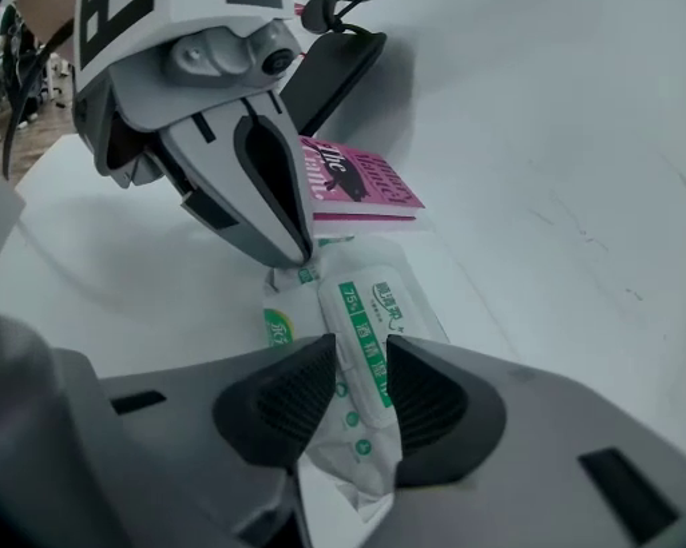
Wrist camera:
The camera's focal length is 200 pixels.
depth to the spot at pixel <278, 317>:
12.0 centimeters.
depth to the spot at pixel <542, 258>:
18.8 centimeters.
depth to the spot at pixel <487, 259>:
25.7 centimeters.
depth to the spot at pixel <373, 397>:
10.8 centimeters.
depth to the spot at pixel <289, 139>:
11.6 centimeters.
